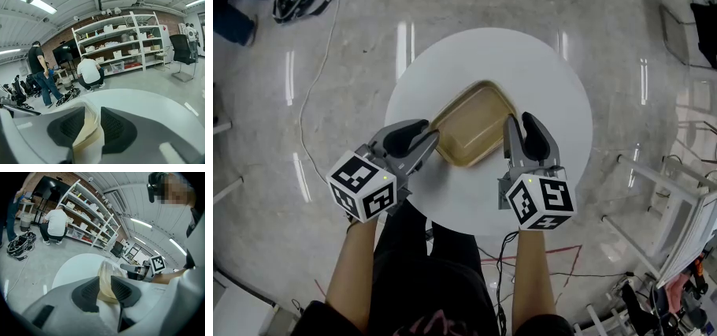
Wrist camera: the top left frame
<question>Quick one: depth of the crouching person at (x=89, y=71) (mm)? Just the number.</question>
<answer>1395</answer>
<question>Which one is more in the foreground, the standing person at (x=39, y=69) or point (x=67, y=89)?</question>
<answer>standing person at (x=39, y=69)</answer>
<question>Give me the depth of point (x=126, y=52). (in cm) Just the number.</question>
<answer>242.7</answer>
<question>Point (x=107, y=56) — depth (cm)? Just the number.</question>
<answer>252.2</answer>
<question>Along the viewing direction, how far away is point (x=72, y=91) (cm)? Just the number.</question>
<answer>171.1</answer>
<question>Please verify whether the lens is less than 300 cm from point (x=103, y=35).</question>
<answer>yes</answer>
